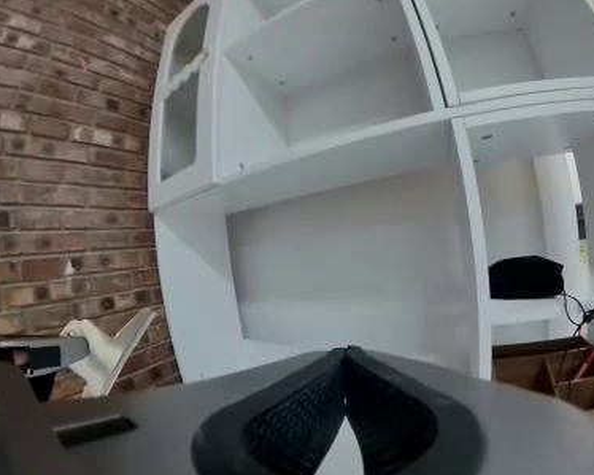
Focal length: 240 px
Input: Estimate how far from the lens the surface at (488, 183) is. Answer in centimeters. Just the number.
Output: 44.5
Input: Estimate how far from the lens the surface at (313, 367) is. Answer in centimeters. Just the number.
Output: 8.9
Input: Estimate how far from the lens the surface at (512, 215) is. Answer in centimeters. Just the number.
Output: 41.6
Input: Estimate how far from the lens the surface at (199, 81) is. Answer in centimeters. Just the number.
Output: 48.3
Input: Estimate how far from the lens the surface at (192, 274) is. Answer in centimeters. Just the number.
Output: 68.1
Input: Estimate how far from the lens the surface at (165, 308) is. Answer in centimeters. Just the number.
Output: 60.9
